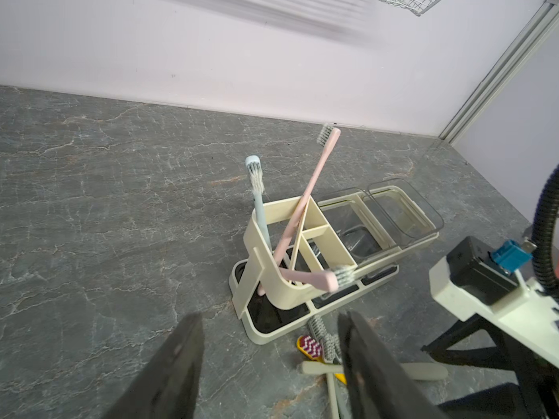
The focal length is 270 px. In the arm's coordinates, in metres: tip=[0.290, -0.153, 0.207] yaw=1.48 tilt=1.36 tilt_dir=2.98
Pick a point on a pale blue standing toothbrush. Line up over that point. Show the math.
Pale blue standing toothbrush: pixel (260, 207)
Where the gripper would land: below the image
Error right in the image ≈ 0.011 m
Error up in the image ≈ 0.108 m
Image right, in the arm's axes = (cos(yaw), sin(yaw)) = (cos(1.48), sin(1.48)) = (0.091, 0.996)
Image up, in the arm's axes = (-sin(yaw), cos(yaw)) = (-0.996, 0.091)
Move = error right × image right + error up × image up = 0.011 × (0.091, 0.996) + 0.108 × (-0.996, 0.091) = (-0.107, 0.021) m
Goal = tip + move = (0.290, -0.153) + (-0.107, 0.021) = (0.183, -0.132) m
Length of the move = √((-0.107)² + 0.021²) = 0.109 m
Already lined up (within 0.02 m)? 0.109 ≥ 0.02, so no
